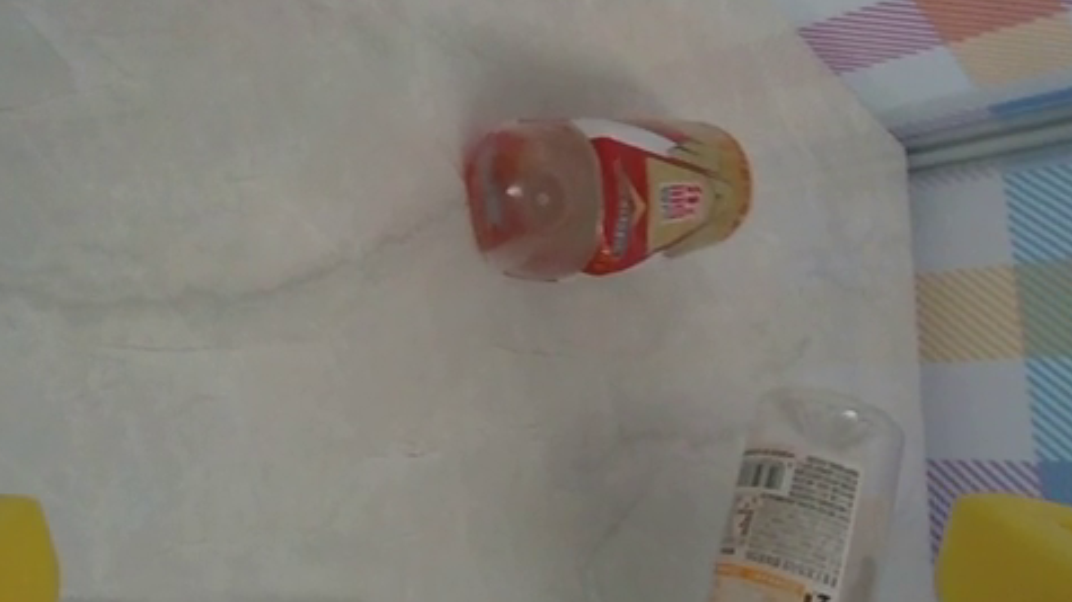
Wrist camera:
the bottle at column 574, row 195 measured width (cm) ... 5.9
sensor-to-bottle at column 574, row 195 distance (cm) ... 33.6
